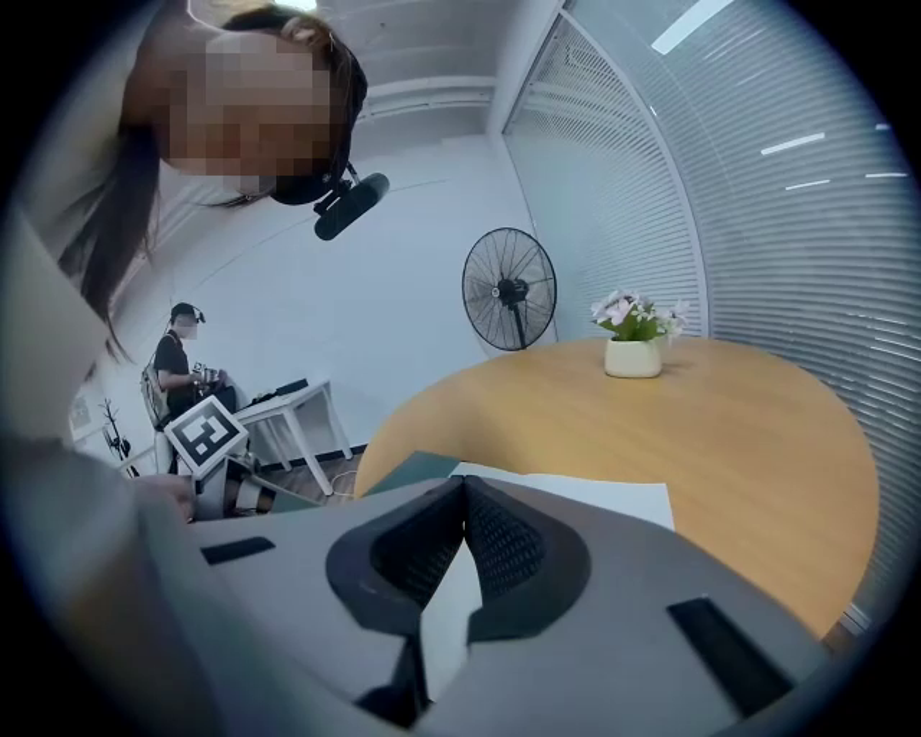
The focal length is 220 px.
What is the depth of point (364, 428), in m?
1.834
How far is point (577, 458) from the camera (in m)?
0.240
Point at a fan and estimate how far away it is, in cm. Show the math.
Position in the image: (510, 279)
Edges: (464, 294), (554, 284)
Size in the image = √((554 - 464)² + (294 - 284)²) = 91 px
True size ≈ 57.6 cm
Distance = focal length · true size / size in the image = 220 · 57.6 / 91 = 139.3 cm
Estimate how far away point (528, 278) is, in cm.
125.5
